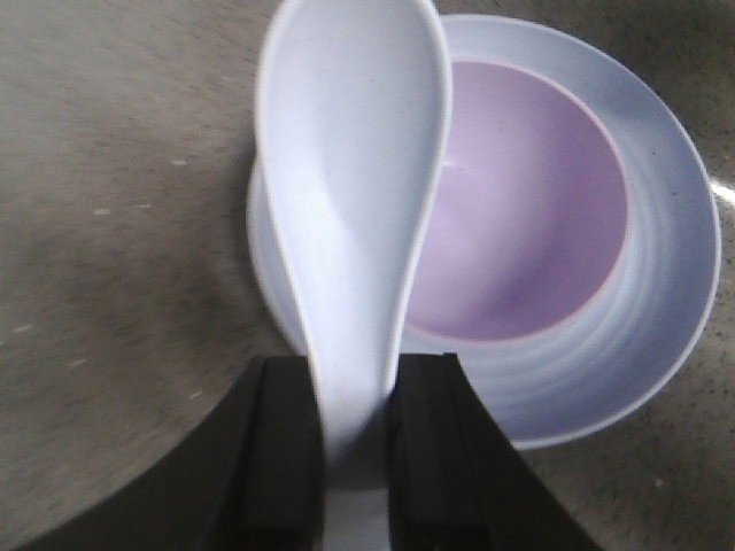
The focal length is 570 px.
I need to know which of pixel column 124, row 532 and pixel column 458, row 103 is farther from the camera. Answer in a sentence.
Answer:
That's pixel column 458, row 103.
How far from the camera would you say pixel column 253, row 294 is? Answer in a sentence.
Answer:
It's roughly 29.4 centimeters from the lens.
Compare the depth of pixel column 276, row 276 and pixel column 380, row 199; which is closer to the camera? Tell me briefly.
Answer:
Pixel column 380, row 199.
What's the camera's distance to pixel column 191, row 371? Answer in a sentence.
Answer:
The depth is 28.1 centimeters.
i need the depth for pixel column 378, row 358
Tell me briefly.
Answer:
Estimated at 10.6 centimeters.
Based on this photo, what's the distance between pixel column 253, row 294 and pixel column 378, row 358? Tell me briefly.
Answer:
Around 19.6 centimeters.
